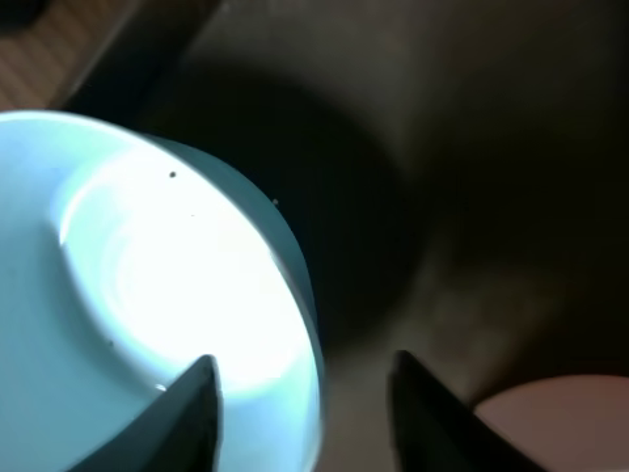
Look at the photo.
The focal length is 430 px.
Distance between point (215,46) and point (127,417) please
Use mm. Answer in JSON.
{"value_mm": 128}
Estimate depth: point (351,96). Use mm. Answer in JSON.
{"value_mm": 116}
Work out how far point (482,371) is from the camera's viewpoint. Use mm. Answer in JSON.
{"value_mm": 135}
